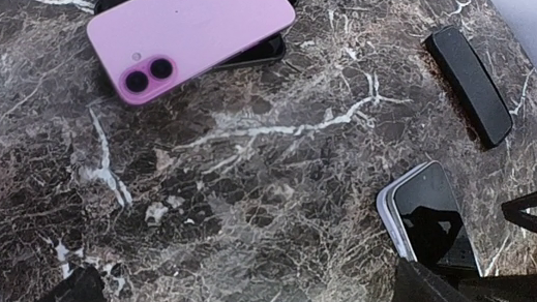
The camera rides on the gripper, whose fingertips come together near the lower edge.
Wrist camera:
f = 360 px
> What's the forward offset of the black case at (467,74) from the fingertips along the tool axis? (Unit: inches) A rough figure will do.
11 in ahead.
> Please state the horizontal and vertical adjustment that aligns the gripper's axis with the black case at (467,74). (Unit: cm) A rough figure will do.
It's 26 cm right and 3 cm down.
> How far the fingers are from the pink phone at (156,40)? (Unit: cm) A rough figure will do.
Approximately 17 cm.
